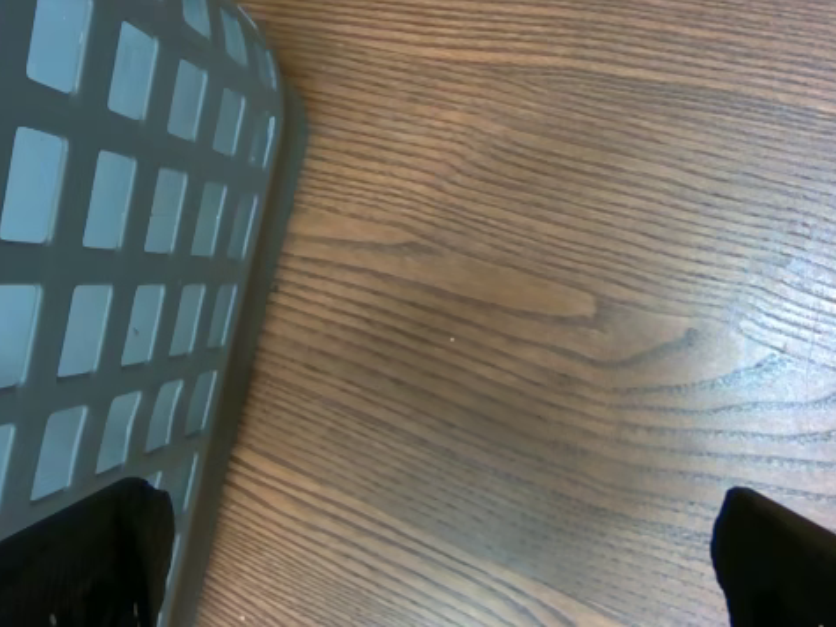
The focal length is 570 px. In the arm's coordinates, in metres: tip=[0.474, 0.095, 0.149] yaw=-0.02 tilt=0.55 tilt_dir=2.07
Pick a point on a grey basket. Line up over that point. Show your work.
Grey basket: at (88, 122)
Going straight down, the gripper lands at: (538, 398)
Error right in the image: about -0.094 m
Error up in the image: about 0.079 m
Image right, in the arm's axes = (cos(yaw), sin(yaw)) = (cos(-0.02), sin(-0.02)) = (1.000, -0.020)
Image up, in the arm's axes = (-sin(yaw), cos(yaw)) = (0.020, 1.000)
Move = error right * image right + error up * image up = -0.094 * (1.000, -0.020) + 0.079 * (0.020, 1.000) = (-0.092, 0.081) m
Goal = tip + move = (0.474, 0.095) + (-0.092, 0.081) = (0.382, 0.176) m
Length of the move = sqrt((-0.092)^2 + 0.081^2) = 0.123 m
Lined up before moving (within 0.02 m)? 0.123 >= 0.02, so no
